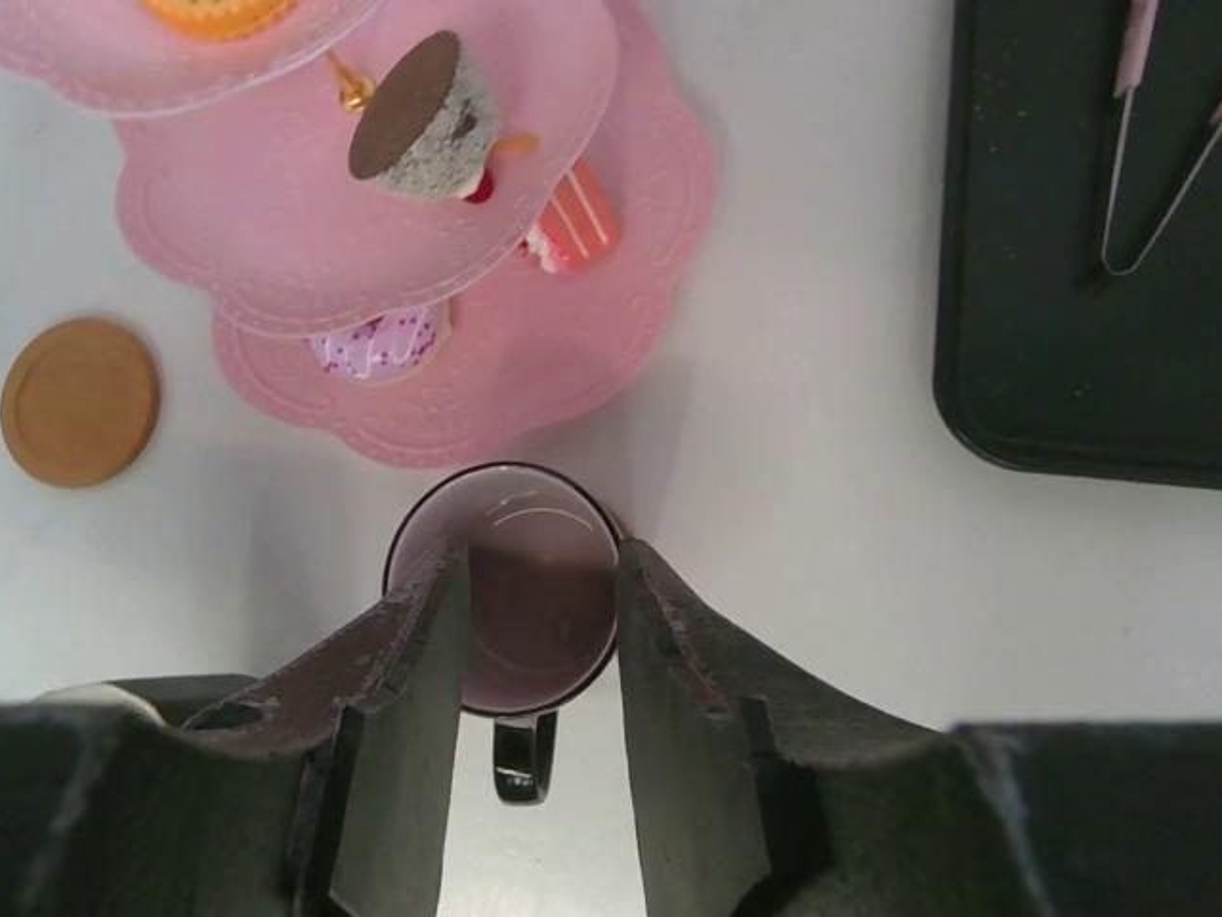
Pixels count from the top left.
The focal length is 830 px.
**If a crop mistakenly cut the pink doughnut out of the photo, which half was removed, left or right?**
left

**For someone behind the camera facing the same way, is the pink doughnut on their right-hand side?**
no

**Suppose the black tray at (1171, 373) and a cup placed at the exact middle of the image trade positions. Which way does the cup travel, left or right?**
right

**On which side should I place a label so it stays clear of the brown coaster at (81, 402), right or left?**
right

